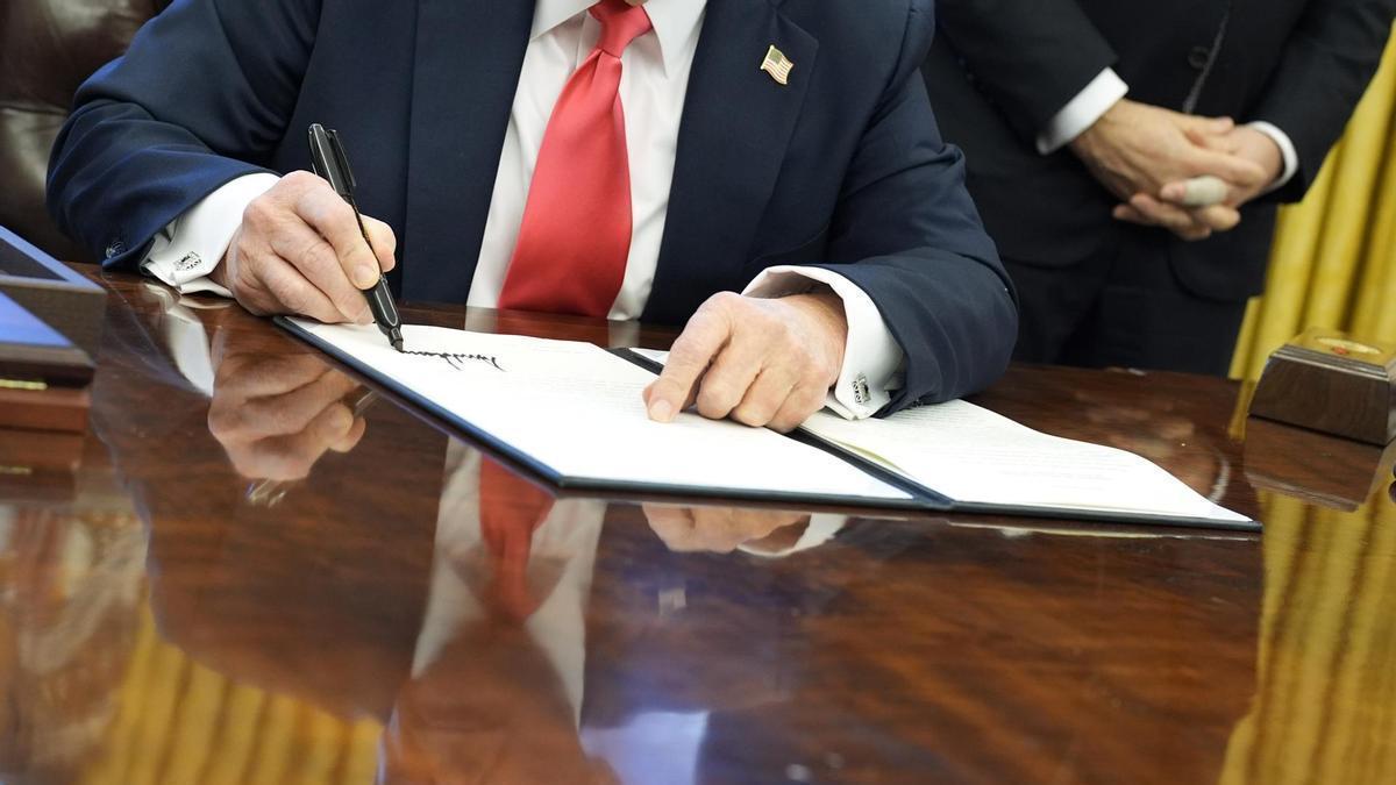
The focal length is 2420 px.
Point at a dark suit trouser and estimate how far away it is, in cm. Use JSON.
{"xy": [1124, 313], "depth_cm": 236.1}
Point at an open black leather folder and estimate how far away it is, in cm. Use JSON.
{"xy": [731, 458], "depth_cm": 121.2}
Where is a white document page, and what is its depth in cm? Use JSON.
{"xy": [593, 412], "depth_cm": 124.7}
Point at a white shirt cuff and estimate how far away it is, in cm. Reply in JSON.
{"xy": [861, 342], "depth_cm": 142.6}
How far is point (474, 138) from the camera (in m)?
1.639
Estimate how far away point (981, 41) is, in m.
2.235
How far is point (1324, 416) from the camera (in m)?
1.651
